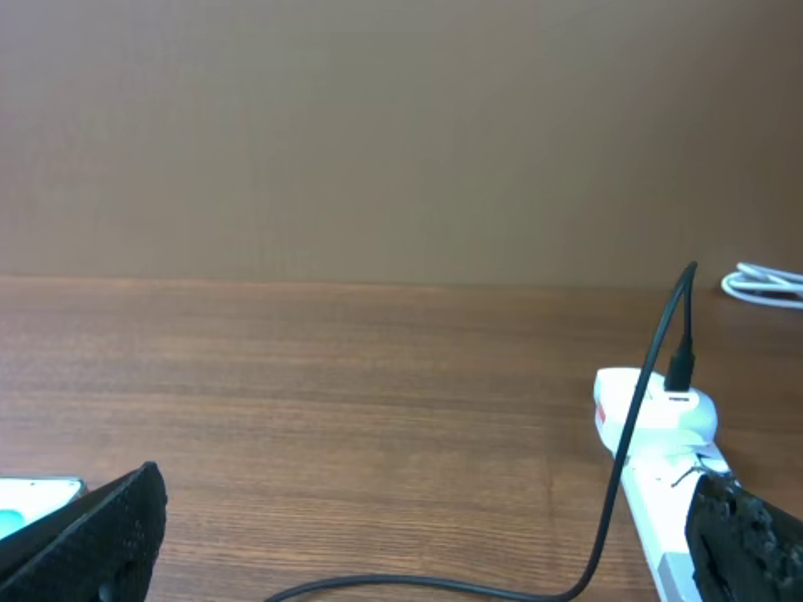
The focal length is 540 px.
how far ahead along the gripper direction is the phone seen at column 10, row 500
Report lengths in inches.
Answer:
6.8 inches
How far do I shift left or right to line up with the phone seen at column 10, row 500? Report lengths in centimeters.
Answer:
25.5 centimeters to the left
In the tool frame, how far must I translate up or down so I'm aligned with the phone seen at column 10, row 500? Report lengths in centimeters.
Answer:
17.6 centimeters down
